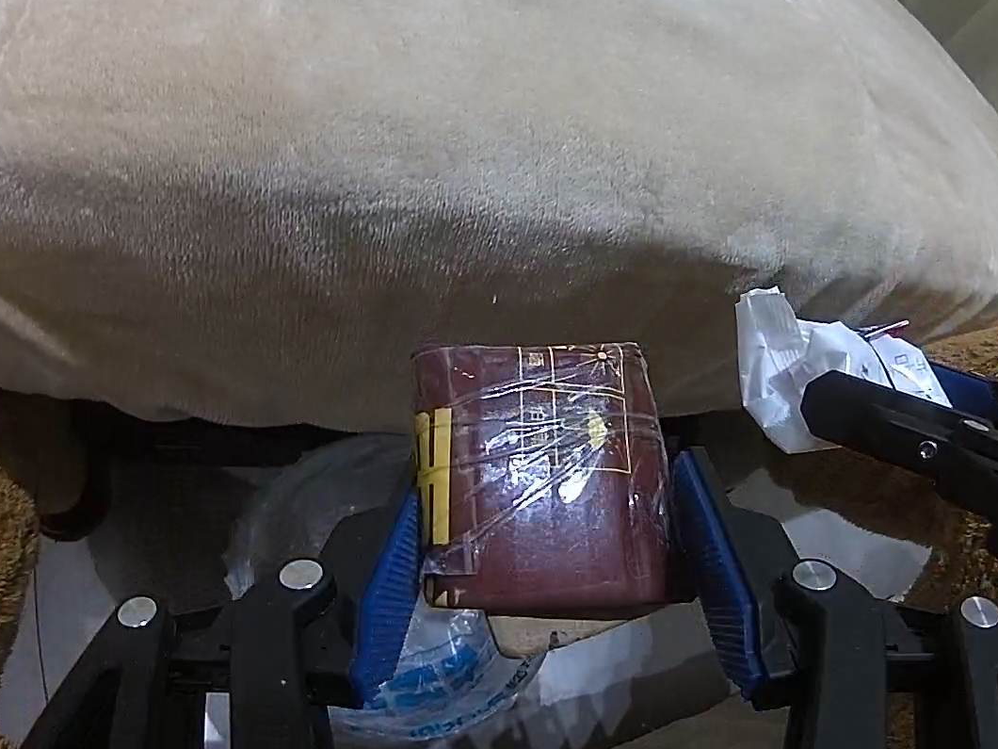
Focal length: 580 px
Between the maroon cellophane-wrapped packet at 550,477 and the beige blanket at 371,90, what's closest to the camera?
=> It's the maroon cellophane-wrapped packet.
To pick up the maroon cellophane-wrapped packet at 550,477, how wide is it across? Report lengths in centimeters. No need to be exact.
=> My estimate is 5 cm.
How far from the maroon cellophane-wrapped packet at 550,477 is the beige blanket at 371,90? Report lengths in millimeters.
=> Close to 128 mm.
